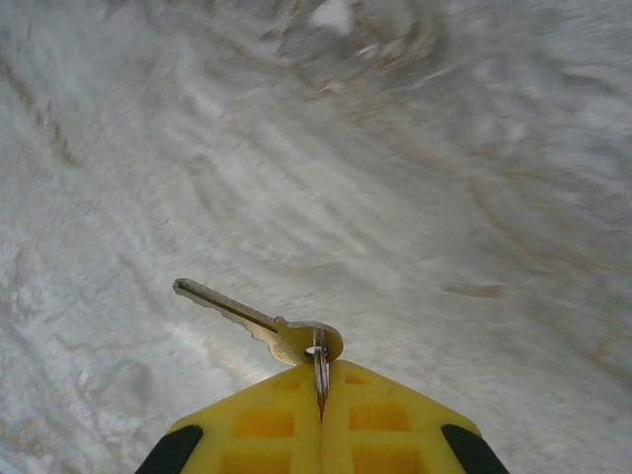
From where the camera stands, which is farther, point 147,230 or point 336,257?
point 147,230

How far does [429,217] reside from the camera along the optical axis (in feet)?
0.57

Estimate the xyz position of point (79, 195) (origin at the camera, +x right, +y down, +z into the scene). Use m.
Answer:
(-0.136, -0.024, 0.218)

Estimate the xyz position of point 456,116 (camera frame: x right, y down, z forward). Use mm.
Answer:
(63, -55, 174)

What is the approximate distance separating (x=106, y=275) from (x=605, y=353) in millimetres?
241

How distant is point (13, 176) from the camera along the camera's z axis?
0.753 feet

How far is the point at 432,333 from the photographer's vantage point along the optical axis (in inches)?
6.71

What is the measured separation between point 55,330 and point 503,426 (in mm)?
234

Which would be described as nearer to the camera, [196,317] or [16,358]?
[196,317]

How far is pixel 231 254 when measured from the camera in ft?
0.64

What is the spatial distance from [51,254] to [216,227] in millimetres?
105

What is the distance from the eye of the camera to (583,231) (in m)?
0.16

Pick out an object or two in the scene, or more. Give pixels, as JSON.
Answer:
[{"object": "key", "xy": [252, 316]}]

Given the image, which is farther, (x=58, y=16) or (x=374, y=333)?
(x=58, y=16)

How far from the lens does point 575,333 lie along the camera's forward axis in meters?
0.16

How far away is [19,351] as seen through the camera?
0.22 meters

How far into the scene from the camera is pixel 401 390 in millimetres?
75

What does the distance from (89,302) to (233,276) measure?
88 millimetres
